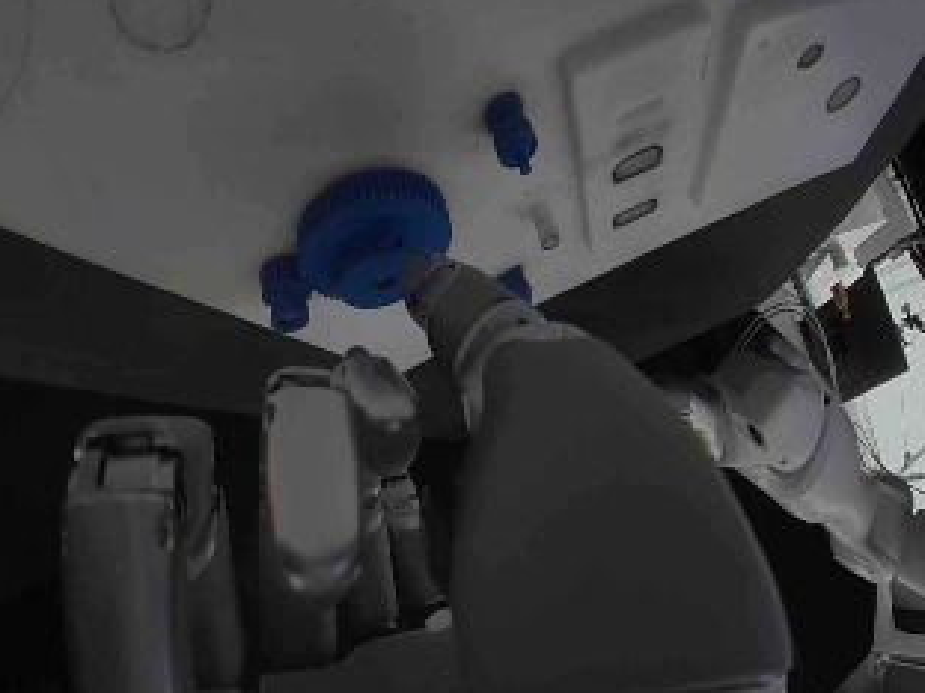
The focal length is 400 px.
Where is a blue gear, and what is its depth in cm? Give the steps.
Position in the image: (361, 233)
Edge pixels: (317, 291), (423, 178)
Span in pixels = √((423 − 317)² + (291 − 178)²) = 155 px
Real span ≈ 5.3 cm
Depth = focal length × real span / span in pixels = 400 × 5.3 / 155 = 13.7 cm
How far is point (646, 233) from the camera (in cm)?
21.6
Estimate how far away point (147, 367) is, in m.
0.171
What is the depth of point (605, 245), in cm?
20.9
